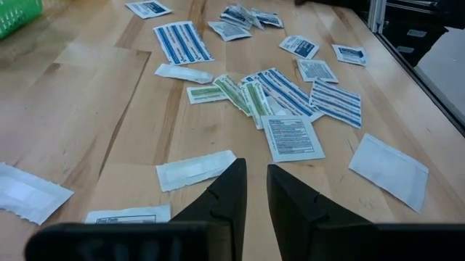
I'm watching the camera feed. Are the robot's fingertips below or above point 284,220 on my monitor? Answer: The robot's fingertips appear above point 284,220 in the picture.
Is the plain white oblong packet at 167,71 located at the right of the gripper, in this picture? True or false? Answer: false
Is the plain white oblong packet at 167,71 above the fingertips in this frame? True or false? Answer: True.
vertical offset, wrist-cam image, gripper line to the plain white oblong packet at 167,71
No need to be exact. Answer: For the arm to point straight at the plain white oblong packet at 167,71, its up/down shift in the gripper's own frame is 0.03 meters up.
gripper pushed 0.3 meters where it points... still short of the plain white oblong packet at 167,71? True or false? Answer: false
